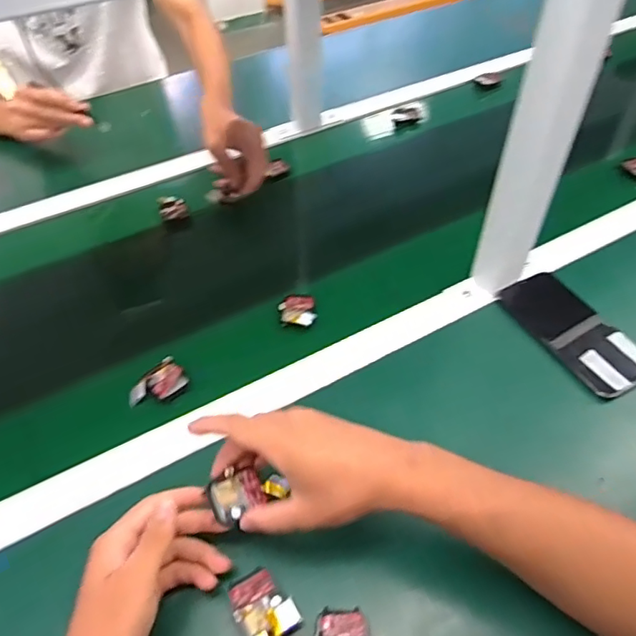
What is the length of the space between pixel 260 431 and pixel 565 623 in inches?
9.77

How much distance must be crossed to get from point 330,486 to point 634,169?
66.1 cm

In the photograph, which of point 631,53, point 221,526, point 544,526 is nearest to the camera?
point 544,526

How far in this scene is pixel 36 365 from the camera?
750 mm

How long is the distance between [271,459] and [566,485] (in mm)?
304

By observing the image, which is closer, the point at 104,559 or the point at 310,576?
the point at 104,559

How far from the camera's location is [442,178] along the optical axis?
817mm

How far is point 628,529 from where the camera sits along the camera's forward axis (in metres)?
0.34

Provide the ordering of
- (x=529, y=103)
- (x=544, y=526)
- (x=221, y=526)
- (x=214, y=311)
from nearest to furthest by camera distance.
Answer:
(x=544, y=526), (x=221, y=526), (x=529, y=103), (x=214, y=311)

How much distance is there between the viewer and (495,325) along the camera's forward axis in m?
0.57

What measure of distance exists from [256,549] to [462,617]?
0.524ft

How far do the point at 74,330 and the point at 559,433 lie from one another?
65.4cm

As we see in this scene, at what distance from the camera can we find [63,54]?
3.126ft

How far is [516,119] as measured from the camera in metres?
0.48

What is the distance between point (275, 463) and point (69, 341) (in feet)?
1.76

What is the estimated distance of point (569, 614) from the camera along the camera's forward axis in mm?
367

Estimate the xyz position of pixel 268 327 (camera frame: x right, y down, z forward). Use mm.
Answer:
(-55, 10, 586)

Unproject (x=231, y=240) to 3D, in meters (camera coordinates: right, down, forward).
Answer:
(-0.140, -0.125, 0.853)

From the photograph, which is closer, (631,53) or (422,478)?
(422,478)

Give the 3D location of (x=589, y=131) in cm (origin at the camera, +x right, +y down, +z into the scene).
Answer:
(75.9, -52.1, 149.6)

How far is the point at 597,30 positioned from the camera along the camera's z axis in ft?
1.32

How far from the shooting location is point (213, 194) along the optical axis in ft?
2.34

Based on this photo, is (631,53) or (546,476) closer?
(546,476)
